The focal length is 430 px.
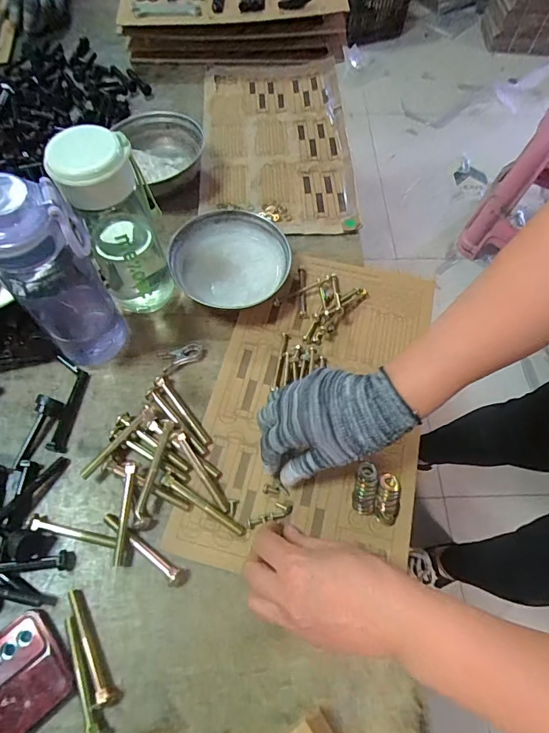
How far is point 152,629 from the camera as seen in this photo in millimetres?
387

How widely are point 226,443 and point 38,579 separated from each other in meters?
0.215

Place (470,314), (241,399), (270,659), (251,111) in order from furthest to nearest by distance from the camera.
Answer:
1. (251,111)
2. (241,399)
3. (270,659)
4. (470,314)

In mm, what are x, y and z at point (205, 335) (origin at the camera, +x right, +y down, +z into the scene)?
(-85, -38, 521)

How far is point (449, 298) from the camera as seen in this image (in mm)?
1466

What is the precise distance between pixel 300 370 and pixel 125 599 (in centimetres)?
28.5

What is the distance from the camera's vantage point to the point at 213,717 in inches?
14.08

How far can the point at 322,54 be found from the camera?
778 millimetres

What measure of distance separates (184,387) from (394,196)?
4.985 ft

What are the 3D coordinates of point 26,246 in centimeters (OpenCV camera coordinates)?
(-19.5, -9.4, 33.5)

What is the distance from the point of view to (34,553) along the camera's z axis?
1.339ft

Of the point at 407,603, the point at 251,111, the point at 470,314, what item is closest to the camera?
the point at 407,603

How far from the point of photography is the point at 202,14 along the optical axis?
0.745 metres

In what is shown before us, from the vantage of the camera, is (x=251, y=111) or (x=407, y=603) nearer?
(x=407, y=603)

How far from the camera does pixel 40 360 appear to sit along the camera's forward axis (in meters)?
0.505

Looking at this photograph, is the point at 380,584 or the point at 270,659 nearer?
the point at 380,584

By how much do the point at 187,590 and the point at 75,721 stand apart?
13.0cm

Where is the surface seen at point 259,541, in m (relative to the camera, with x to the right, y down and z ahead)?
(-0.013, 0.150, 0.365)

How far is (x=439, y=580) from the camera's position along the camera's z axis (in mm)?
1017

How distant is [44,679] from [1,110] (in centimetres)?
75.8

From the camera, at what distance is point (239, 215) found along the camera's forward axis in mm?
543

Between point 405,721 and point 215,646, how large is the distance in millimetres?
170

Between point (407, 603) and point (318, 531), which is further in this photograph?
point (318, 531)
